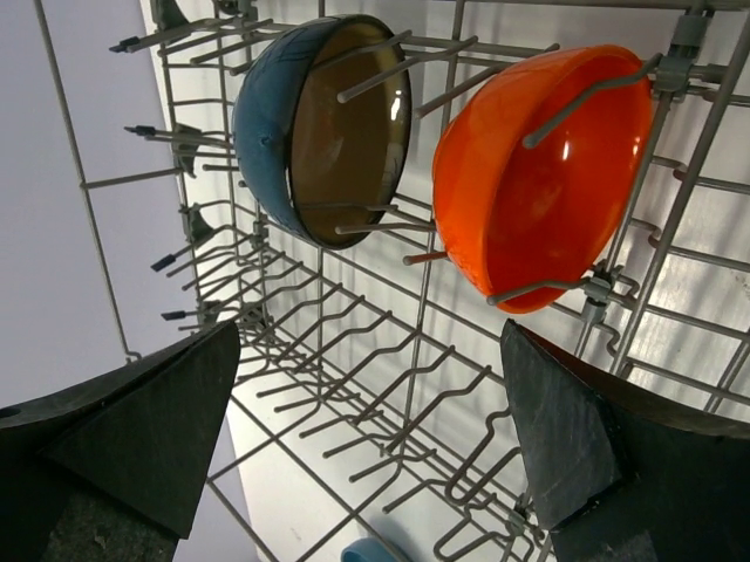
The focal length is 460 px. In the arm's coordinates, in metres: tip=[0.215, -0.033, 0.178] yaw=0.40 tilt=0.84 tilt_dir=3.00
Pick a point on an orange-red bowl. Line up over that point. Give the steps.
Orange-red bowl: pixel (539, 176)
Spot straight below the gripper: (480, 272)
Offset right in the image ≈ -0.011 m (measured parallel to the ground, though from here the point appears right of the landing spot)
Offset up in the image ≈ 0.026 m
Image right, in the arm's axes = (cos(yaw), sin(yaw)) = (cos(0.40), sin(0.40)) = (0.921, 0.389)
Image up, in the arm's axes = (-sin(yaw), cos(yaw)) = (-0.389, 0.921)
Move = offset right × image right + offset up × image up = -0.011 × (0.921, 0.389) + 0.026 × (-0.389, 0.921) = (-0.020, 0.020) m
Target = tip + move = (0.215, -0.033) + (-0.020, 0.020) = (0.195, -0.013) m
Distance to move = √((-0.020)² + 0.020²) = 0.028 m
Lined up before moving (within 0.02 m)? 0.028 ≥ 0.02, so no
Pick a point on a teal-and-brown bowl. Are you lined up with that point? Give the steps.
Teal-and-brown bowl: pixel (327, 129)
Spot straight below the gripper: (480, 272)
Offset right in the image ≈ -0.133 m
Offset up in the image ≈ 0.038 m
Image right, in the arm's axes = (cos(yaw), sin(yaw)) = (cos(0.40), sin(0.40)) = (0.921, 0.389)
Image up, in the arm's axes = (-sin(yaw), cos(yaw)) = (-0.389, 0.921)
Move = offset right × image right + offset up × image up = -0.133 × (0.921, 0.389) + 0.038 × (-0.389, 0.921) = (-0.137, -0.017) m
Target = tip + move = (0.215, -0.033) + (-0.137, -0.017) = (0.078, -0.050) m
Distance to move = √((-0.137)² + (-0.017)²) = 0.138 m
Lined up (within 0.02 m)? 0.138 ≥ 0.02, so no
